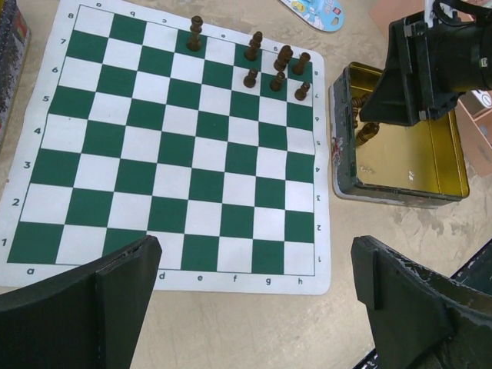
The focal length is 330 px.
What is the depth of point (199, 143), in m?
0.378
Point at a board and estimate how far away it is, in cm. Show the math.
Location: (175, 155)
Opposite edges: (19, 141), (328, 150)
Span in the image = √((328 − 19)² + (150 − 141)²) = 309 px
True span ≈ 33.7 cm
Distance = focal length × true span ÷ span in the image = 330 × 33.7 ÷ 309 = 36.0 cm
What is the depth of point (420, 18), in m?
0.295
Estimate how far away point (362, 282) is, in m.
0.140
